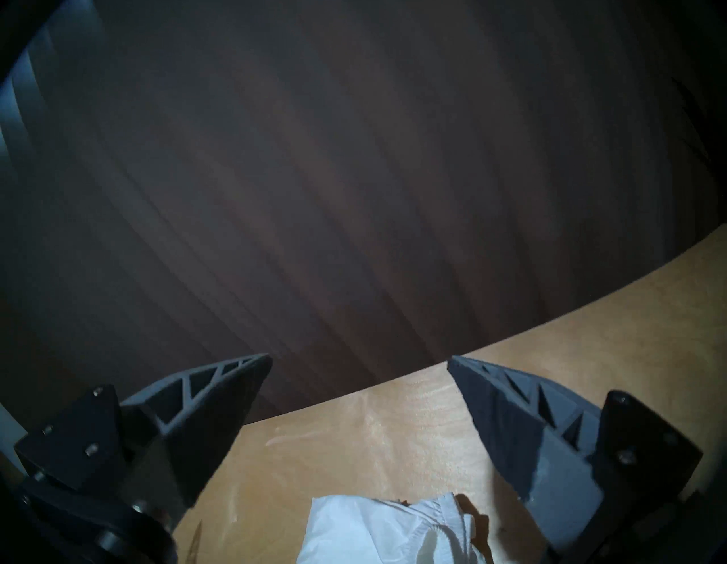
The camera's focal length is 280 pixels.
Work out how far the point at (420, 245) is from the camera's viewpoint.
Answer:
81.3 cm.
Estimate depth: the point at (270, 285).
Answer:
91.9 cm.
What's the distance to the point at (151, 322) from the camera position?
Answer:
104.7 cm.
